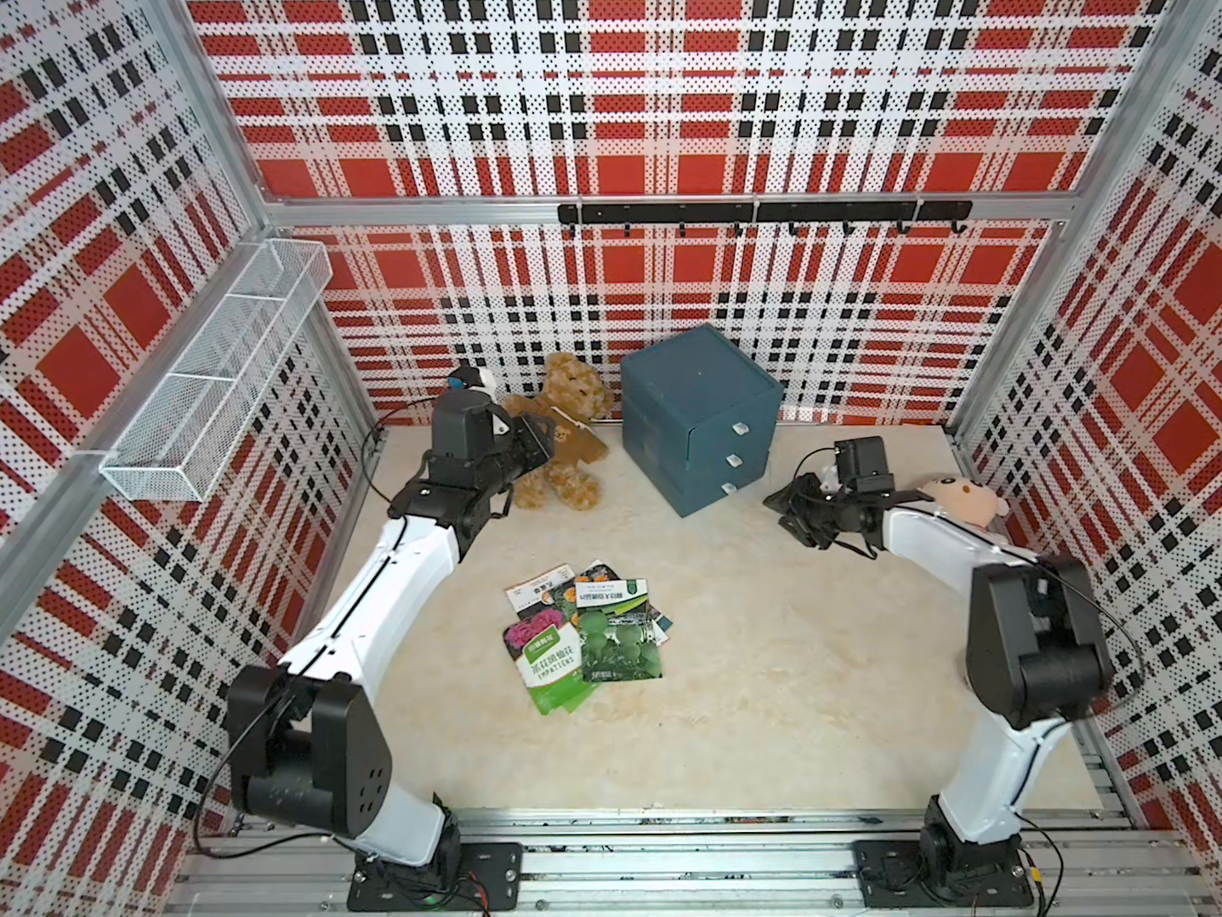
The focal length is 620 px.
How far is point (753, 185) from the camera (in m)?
0.912
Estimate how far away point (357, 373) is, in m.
1.181
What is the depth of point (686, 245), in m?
0.988
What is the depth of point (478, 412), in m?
0.629
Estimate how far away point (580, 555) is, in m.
1.055
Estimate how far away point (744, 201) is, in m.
0.915
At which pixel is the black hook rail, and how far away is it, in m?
(957, 213), 0.909 m
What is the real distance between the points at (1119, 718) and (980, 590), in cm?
57.0
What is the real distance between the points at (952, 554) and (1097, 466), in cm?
48.8
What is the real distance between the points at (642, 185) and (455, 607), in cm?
70.1
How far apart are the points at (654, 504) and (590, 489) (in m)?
0.121
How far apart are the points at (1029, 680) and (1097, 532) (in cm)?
54.3
